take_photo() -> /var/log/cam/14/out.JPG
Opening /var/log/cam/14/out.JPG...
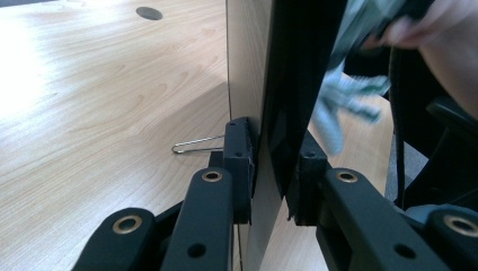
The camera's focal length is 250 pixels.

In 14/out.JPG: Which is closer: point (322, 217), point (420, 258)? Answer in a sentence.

Of point (322, 217) and point (420, 258), the camera is closer to point (420, 258).

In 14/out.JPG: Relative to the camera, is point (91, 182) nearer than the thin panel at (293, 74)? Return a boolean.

False

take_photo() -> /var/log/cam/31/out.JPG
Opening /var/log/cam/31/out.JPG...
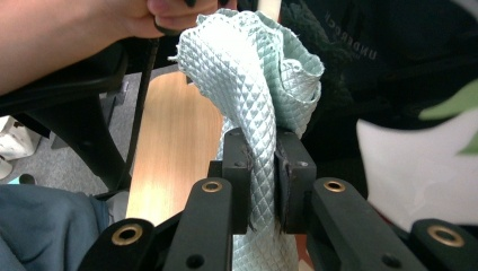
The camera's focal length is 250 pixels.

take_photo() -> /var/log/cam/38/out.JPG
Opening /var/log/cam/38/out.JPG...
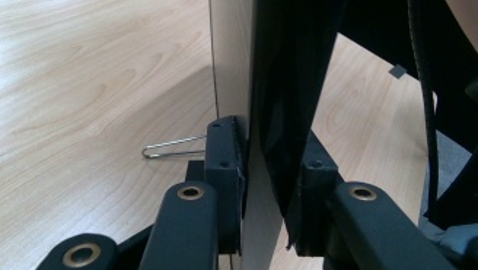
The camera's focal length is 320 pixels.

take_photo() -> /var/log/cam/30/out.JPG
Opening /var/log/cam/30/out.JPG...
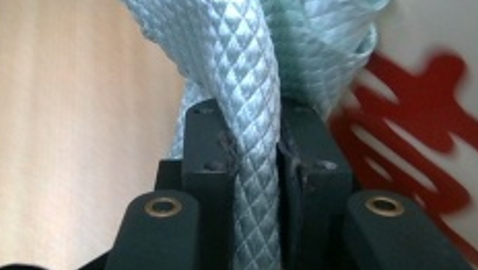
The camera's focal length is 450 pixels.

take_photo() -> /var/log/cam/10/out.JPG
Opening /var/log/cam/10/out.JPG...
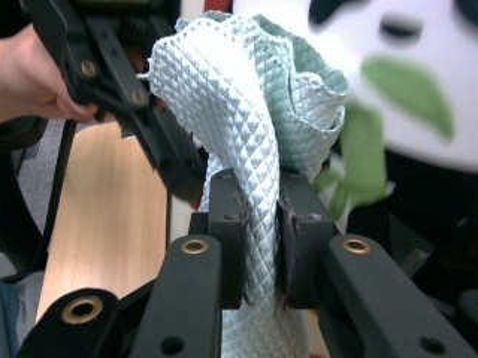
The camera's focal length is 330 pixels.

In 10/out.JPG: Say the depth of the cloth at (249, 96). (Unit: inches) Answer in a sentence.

The distance from the camera to the cloth at (249, 96) comes out to 3.1in.

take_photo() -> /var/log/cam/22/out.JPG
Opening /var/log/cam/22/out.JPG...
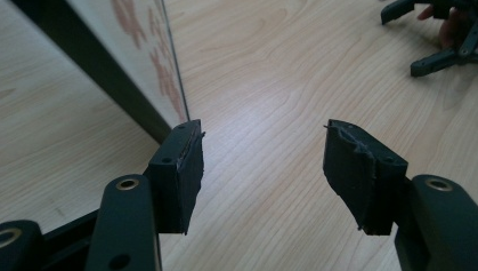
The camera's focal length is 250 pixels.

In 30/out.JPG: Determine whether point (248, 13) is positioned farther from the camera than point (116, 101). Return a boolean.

False

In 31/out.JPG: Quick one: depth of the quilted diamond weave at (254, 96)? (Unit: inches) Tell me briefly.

The depth of the quilted diamond weave at (254, 96) is 3.2in.

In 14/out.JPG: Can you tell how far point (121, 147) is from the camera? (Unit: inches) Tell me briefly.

From the lens, point (121, 147) is about 10.6in away.

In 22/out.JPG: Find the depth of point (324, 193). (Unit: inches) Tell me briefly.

Point (324, 193) lies at roughly 8.0in from the camera.

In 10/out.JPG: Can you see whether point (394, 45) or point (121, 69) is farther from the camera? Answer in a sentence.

Of point (394, 45) and point (121, 69), the more remote from the camera is point (121, 69).

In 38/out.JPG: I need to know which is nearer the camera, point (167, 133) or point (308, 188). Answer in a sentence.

Looking at point (167, 133) and point (308, 188), what sits nearer the lens is point (308, 188).

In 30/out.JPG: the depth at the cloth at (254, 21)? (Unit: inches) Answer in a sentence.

Along the camera's viewing axis, the cloth at (254, 21) is 3.2in out.

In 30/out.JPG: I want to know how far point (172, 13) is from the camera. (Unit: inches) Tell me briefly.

The picture puts point (172, 13) at a depth of 3.4in.

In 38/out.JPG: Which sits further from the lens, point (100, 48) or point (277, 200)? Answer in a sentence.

Of point (277, 200) and point (100, 48), the camera is farther from point (100, 48).

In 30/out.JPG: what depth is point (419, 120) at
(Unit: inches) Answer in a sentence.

Seen from the camera, point (419, 120) lies at a depth of 3.5in.

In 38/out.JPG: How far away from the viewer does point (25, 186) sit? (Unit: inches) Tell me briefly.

Point (25, 186) lies at roughly 9.2in from the camera.

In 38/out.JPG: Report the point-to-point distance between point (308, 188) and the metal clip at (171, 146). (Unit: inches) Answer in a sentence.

The distance from point (308, 188) to the metal clip at (171, 146) is 9.5in.

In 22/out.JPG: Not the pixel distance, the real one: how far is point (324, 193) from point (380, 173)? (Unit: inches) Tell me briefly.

Taking depth into account, point (324, 193) and point (380, 173) are 5.6in apart.

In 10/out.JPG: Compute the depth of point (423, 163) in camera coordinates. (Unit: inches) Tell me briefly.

Point (423, 163) has a depth from the camera of 3.0in.

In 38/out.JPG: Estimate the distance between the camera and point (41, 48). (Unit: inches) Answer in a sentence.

From where the picture was taken, point (41, 48) is about 13.0in away.

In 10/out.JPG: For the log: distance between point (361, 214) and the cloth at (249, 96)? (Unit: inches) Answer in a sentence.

The Euclidean distance from point (361, 214) to the cloth at (249, 96) measures 1.7in.

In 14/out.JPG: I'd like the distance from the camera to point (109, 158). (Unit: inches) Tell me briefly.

The picture puts point (109, 158) at a depth of 10.1in.

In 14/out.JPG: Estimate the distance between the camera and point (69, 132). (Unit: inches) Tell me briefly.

From the lens, point (69, 132) is about 10.2in away.

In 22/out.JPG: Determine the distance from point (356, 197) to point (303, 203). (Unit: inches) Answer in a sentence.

The direct distance between point (356, 197) and point (303, 203) works out to 4.8in.

